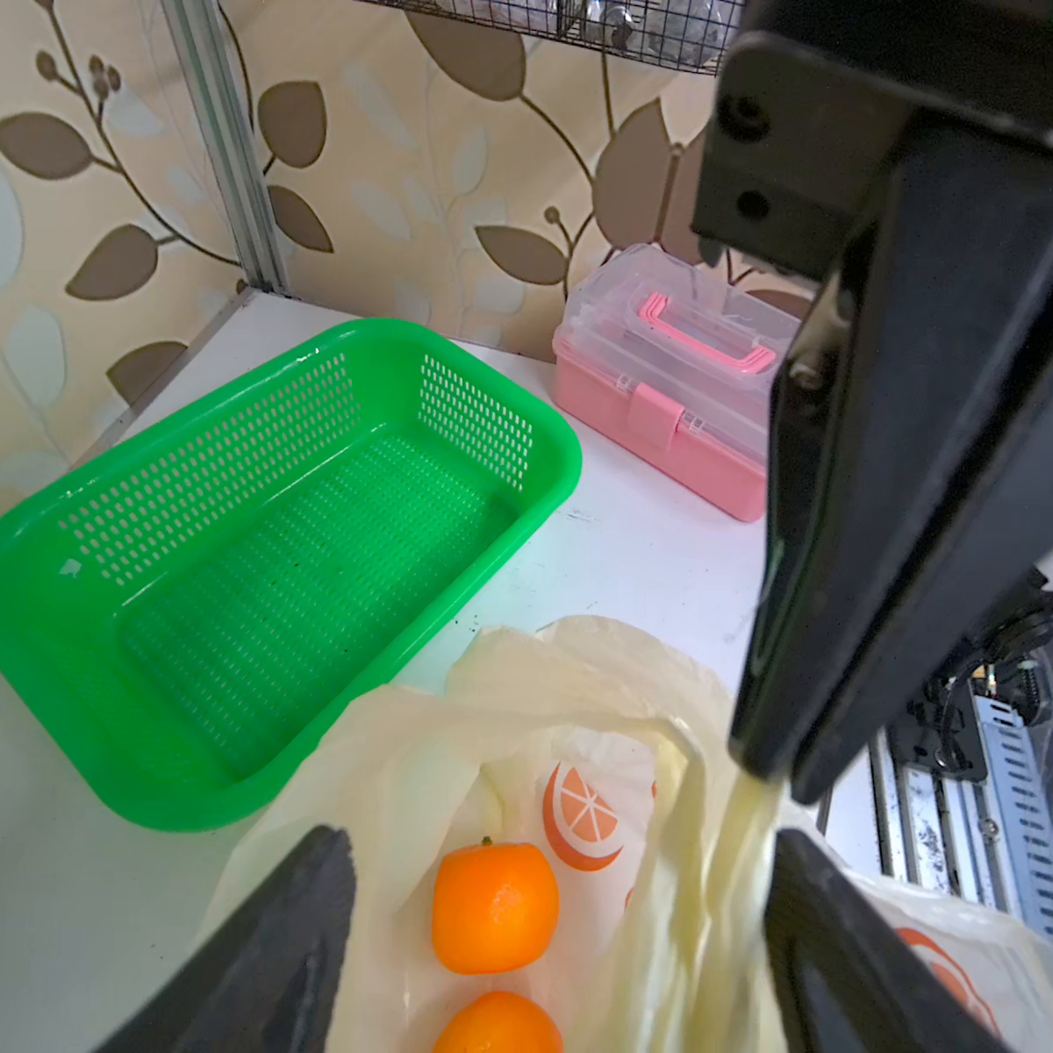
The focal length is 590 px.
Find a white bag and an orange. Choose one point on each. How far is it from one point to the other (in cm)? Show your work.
White bag: at (676, 984), depth ~ 9.7 cm
Orange: at (495, 886), depth ~ 32.9 cm
Offset across the image ~ 13.1 cm
Depth offset = 32.9 - 9.7 = 23.2 cm
Distance = sqrt(offset across the image**2 + depth offset**2) = sqrt(13.1**2 + 23.2**2) = 26.6 cm
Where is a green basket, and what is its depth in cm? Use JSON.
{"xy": [225, 579], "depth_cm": 47.8}
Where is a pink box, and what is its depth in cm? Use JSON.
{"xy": [670, 345], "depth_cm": 53.0}
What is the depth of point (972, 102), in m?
0.074
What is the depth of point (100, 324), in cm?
54.9
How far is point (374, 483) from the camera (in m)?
0.550
